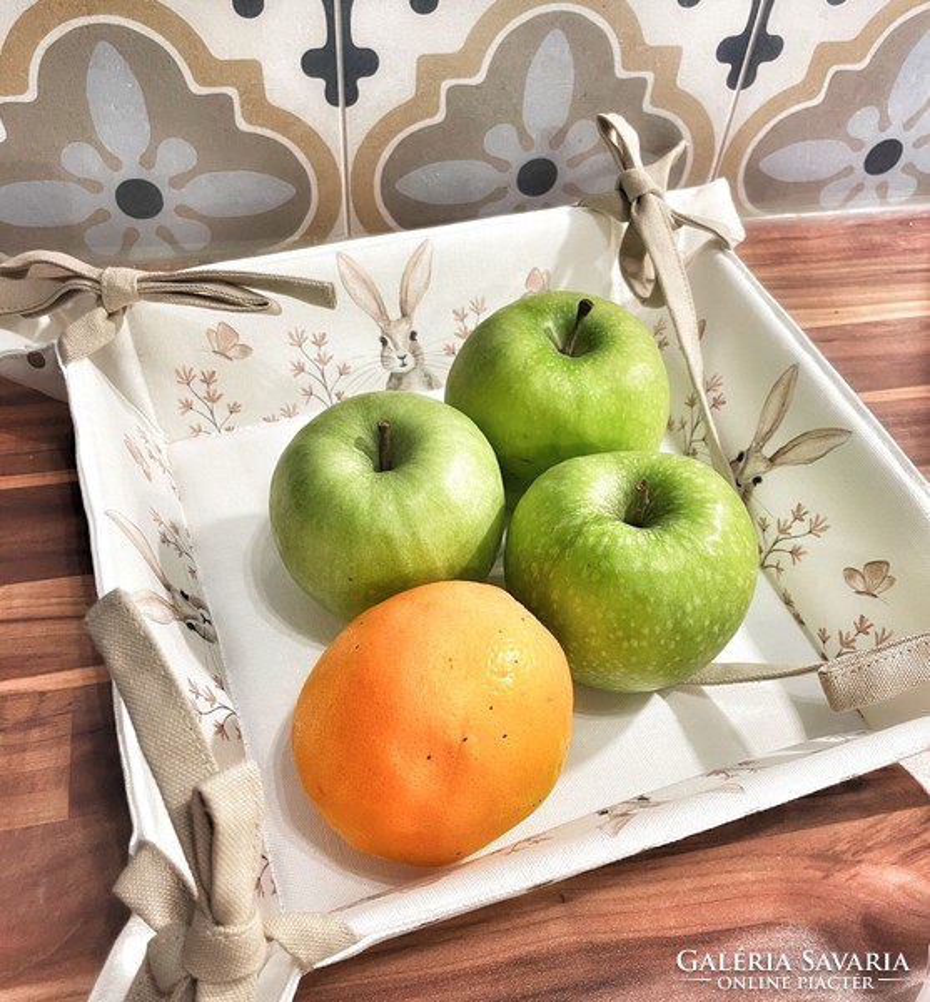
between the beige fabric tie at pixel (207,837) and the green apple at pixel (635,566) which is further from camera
The green apple

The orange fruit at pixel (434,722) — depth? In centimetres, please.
About 36.9 centimetres

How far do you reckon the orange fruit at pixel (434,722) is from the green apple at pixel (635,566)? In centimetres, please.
About 7.7 centimetres

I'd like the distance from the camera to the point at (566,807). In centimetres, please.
About 41.1 centimetres

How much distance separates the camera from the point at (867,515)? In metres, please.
About 0.442 metres

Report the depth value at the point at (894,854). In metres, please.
About 0.378 metres

